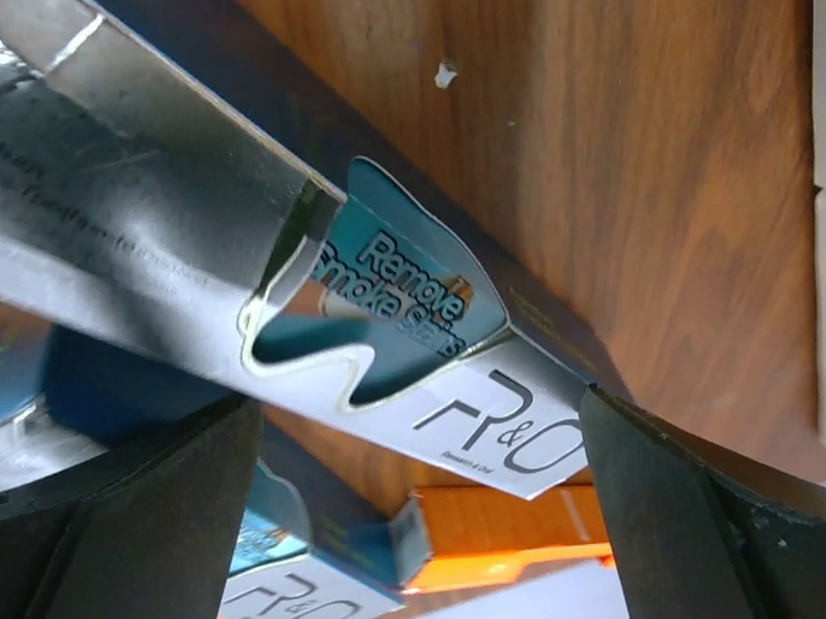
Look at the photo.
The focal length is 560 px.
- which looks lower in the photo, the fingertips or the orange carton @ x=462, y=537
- The orange carton @ x=462, y=537 is lower in the photo.
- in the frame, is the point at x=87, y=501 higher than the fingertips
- No.
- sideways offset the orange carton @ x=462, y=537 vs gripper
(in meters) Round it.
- 0.02 meters to the right, roughly.
